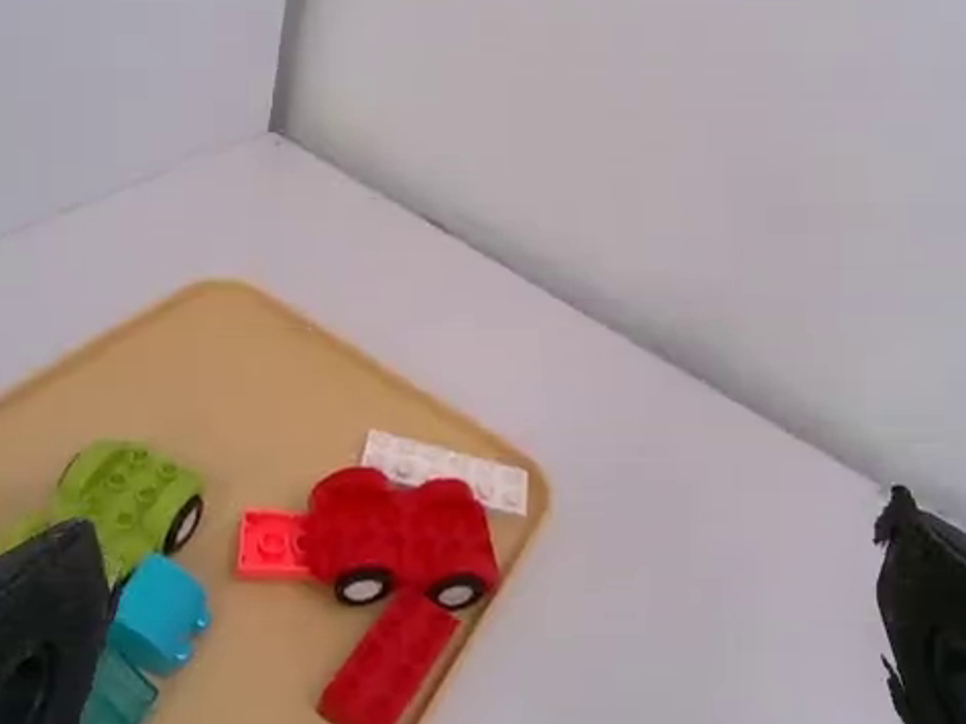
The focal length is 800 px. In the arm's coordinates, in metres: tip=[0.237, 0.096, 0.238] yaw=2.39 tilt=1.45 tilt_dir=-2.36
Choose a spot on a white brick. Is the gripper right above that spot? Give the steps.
White brick: at (446, 466)
Spot straight below the gripper: below the image
Gap right in the image ≈ 0.048 m
Gap up in the image ≈ 0.256 m
Image right, in the arm's axes = (cos(yaw), sin(yaw)) = (cos(2.39), sin(2.39)) = (-0.731, 0.683)
Image up, in the arm's axes = (-sin(yaw), cos(yaw)) = (-0.683, -0.731)
Move = gap right × image right + gap up × image up = 0.048 × (-0.731, 0.683) + 0.256 × (-0.683, -0.731) = (-0.210, -0.154) m
Goal = tip + move = (0.237, 0.096) + (-0.210, -0.154) = (0.027, -0.058) m
Distance to move = √((-0.210)² + (-0.154)²) = 0.260 m
Lined up (within 0.02 m)? 0.260 ≥ 0.02, so no
